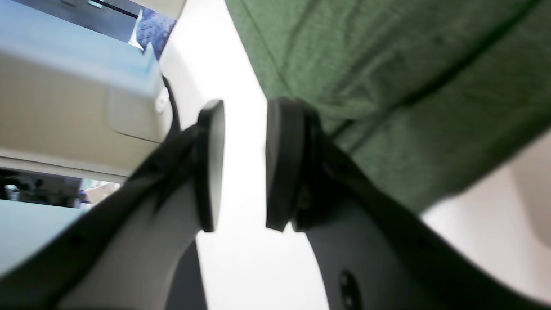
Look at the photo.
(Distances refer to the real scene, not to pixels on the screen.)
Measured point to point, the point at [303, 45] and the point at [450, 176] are 16cm apart.
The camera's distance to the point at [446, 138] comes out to 15cm.
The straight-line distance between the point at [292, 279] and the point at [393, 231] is 16cm.
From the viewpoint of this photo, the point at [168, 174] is 8cm away.
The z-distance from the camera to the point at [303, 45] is 26cm.
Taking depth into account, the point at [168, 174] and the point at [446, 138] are 13cm apart.
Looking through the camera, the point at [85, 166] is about 41cm away.
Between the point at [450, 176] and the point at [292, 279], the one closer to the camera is the point at [450, 176].
